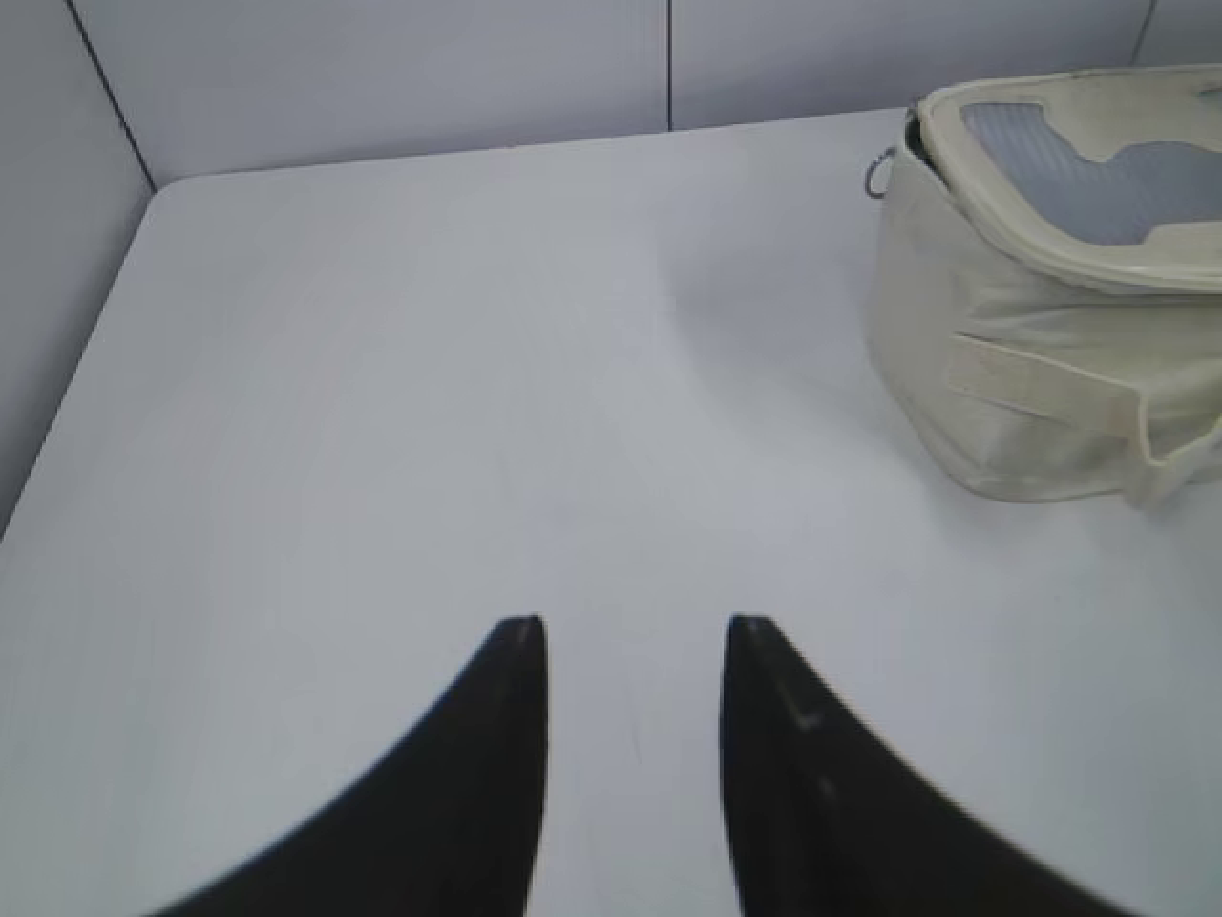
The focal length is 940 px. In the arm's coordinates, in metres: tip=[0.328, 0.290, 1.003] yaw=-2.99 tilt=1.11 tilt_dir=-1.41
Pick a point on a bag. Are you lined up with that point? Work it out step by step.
Bag: at (1033, 363)
Going straight down, the gripper lands: below the picture
Error right in the picture ~ 0.167 m
Error up in the picture ~ 0.233 m
Picture right, in the arm's axes = (cos(yaw), sin(yaw)) = (cos(-2.99), sin(-2.99)) = (-0.989, -0.151)
Picture up, in the arm's axes = (-sin(yaw), cos(yaw)) = (0.151, -0.989)
Move = error right * picture right + error up * picture up = 0.167 * (-0.989, -0.151) + 0.233 * (0.151, -0.989) = (-0.130, -0.256) m
New position = tip + move = (0.328, 0.290) + (-0.130, -0.256) = (0.198, 0.034) m
Distance to move = sqrt((-0.130)**2 + (-0.256)**2) = 0.287 m
Lined up (within 0.02 m)? 0.287 >= 0.02, so no
